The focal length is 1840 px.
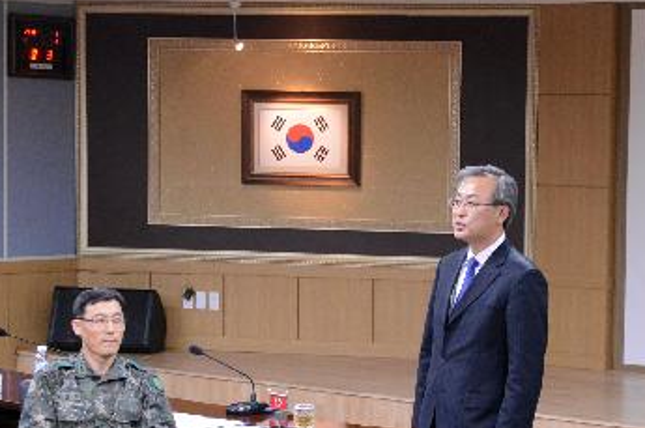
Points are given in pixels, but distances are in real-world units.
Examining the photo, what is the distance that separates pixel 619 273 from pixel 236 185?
8.98 feet

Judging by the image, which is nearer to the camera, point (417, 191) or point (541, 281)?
point (541, 281)

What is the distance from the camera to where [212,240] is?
42.3ft

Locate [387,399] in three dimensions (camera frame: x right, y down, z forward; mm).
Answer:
(388, 1105, 10945)

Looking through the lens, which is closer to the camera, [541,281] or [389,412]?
[541,281]

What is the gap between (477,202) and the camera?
554 cm

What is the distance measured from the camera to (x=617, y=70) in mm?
12069

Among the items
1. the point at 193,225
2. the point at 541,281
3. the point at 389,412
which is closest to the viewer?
the point at 541,281

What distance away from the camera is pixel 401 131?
12444mm

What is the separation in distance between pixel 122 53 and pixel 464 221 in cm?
782

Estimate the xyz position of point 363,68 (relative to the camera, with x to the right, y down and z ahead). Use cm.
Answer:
(28, -99, 1255)

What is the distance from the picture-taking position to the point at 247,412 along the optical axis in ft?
23.6

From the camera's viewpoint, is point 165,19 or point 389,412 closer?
point 389,412

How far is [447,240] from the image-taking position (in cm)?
1239

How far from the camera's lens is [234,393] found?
11.6 meters

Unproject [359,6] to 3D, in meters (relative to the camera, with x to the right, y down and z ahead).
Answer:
(0.26, -1.40, 12.55)

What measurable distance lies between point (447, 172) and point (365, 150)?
0.60 m

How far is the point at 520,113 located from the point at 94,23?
3.11m

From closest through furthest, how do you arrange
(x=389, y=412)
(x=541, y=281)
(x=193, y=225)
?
1. (x=541, y=281)
2. (x=389, y=412)
3. (x=193, y=225)

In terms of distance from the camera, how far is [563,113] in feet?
39.8

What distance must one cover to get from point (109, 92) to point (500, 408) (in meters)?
7.95

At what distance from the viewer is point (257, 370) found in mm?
12036

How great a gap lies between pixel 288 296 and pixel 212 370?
0.96 metres
